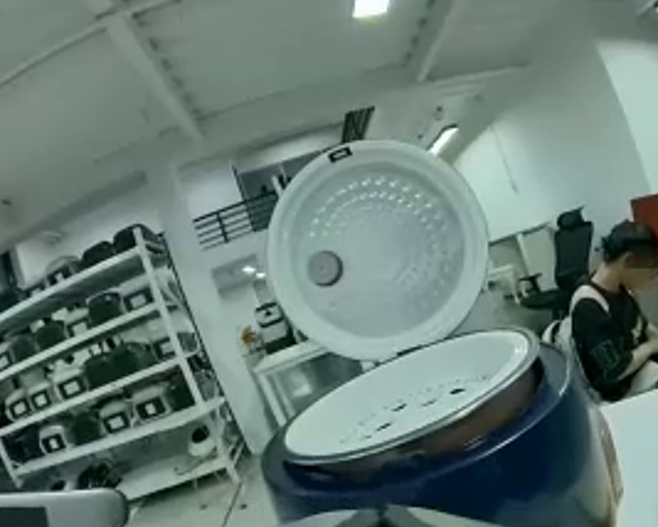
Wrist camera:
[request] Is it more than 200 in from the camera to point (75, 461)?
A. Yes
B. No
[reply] B.
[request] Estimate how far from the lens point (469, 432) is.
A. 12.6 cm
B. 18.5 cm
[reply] B.
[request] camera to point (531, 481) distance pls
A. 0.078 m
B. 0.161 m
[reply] B.
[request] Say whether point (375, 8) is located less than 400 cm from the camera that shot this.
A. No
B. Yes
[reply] B.
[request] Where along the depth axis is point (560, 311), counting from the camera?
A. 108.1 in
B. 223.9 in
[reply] A.
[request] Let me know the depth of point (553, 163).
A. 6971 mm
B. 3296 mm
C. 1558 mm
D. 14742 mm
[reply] B.
